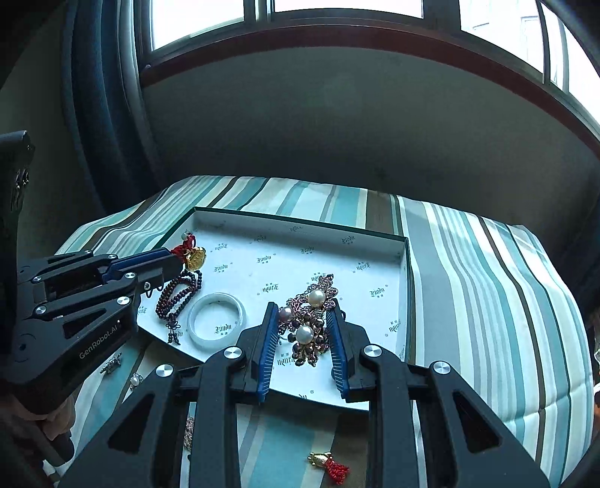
The depth at the surface at 245,310 is 252 mm.
The distance between the lens and the surface at 418,304 is 249 mm.
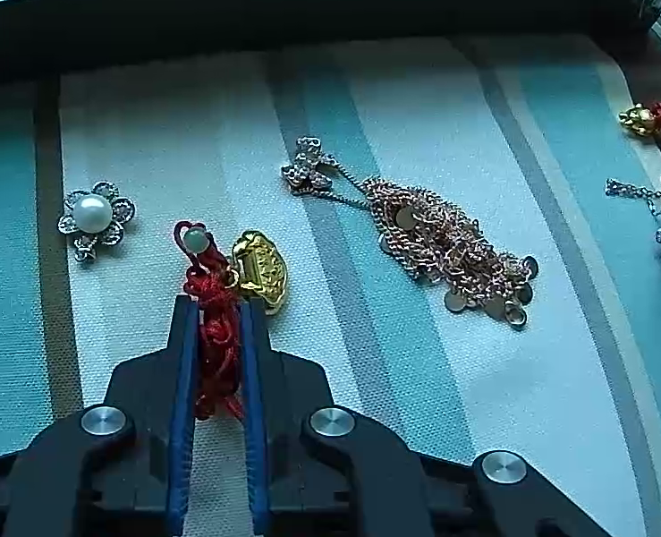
The depth at the surface at 143,456 is 73 mm.
The distance between the lens and the surface at 11,113 is 152 mm.
